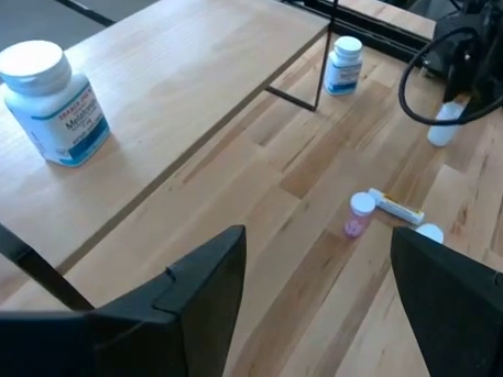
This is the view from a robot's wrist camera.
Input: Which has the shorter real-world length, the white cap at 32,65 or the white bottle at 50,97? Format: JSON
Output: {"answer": "white cap"}
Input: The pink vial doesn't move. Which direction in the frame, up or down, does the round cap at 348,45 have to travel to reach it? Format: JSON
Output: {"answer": "down"}
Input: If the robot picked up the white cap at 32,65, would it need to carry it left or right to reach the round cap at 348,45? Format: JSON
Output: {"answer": "right"}
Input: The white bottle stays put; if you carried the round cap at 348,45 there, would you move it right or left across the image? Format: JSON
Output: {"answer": "left"}
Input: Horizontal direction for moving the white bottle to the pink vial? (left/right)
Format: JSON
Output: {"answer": "right"}
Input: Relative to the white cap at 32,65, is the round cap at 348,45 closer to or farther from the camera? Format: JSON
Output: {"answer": "farther"}
